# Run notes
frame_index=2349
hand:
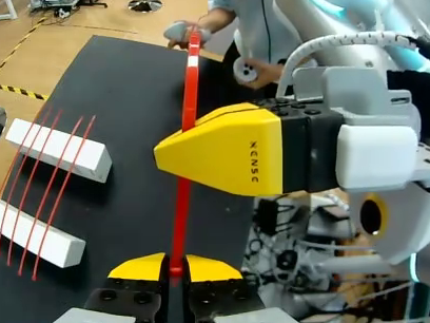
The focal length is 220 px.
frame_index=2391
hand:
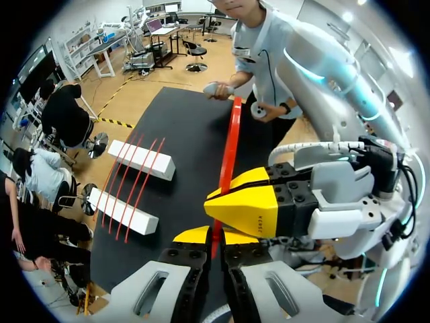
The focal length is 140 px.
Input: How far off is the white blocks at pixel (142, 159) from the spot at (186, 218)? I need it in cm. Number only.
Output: 26.7
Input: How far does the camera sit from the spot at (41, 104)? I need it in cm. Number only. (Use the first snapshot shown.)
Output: 126.9
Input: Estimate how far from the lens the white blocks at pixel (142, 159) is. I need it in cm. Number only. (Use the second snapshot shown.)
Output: 45.2
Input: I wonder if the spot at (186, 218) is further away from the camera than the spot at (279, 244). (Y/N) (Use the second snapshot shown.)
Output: N.
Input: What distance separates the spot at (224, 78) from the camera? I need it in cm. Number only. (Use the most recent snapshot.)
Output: 196.2
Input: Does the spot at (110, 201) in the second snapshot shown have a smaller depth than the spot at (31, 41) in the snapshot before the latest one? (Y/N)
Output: Y.
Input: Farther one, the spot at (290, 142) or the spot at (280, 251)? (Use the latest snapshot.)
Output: spot at (290, 142)
